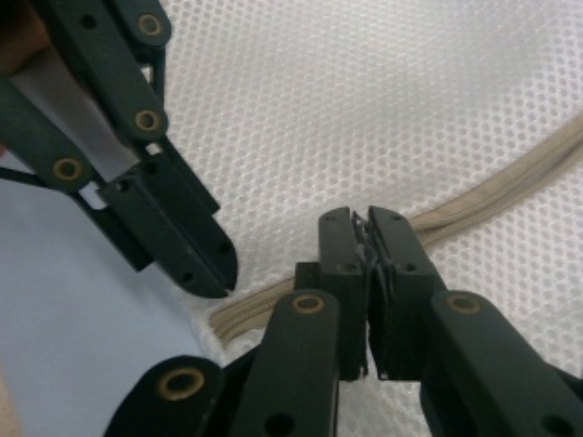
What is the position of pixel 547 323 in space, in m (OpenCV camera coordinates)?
(0.073, 0.030, 0.106)

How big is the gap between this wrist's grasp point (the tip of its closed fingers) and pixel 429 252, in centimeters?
2.2

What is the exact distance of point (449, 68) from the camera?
0.14 m

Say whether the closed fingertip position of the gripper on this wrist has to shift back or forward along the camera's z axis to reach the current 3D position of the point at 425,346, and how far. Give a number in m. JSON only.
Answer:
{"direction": "back", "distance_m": 0.042}

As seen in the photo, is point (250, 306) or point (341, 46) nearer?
point (250, 306)

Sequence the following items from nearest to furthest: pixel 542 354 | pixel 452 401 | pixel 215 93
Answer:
pixel 452 401 < pixel 542 354 < pixel 215 93

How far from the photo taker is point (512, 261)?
0.11m

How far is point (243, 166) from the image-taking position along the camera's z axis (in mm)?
133

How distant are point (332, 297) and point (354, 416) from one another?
3.6 cm

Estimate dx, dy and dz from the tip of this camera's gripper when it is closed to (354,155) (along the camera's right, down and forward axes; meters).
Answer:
(0.002, -0.027, 0.019)

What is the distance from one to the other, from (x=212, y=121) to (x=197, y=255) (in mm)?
59

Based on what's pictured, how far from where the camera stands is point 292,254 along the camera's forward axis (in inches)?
4.56

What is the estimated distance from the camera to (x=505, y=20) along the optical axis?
0.15m

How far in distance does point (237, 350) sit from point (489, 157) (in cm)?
9.8

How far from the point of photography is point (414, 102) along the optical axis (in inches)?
5.47

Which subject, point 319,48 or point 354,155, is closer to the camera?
point 354,155

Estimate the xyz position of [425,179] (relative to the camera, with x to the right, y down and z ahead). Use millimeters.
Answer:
(43, -12, 123)

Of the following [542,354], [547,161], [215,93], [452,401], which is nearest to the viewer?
[452,401]

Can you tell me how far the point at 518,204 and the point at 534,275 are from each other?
0.02 meters

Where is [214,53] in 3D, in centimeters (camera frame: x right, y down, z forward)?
(-2.9, -6.2, 15.2)

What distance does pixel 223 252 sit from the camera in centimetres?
10.6

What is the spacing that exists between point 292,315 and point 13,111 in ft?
0.23

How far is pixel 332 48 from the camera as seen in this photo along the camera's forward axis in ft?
0.50

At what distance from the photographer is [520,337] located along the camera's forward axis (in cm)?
5.6

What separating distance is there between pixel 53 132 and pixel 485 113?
0.13 m

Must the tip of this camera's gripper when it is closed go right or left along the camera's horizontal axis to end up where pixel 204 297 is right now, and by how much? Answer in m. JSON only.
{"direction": "left", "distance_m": 0.040}
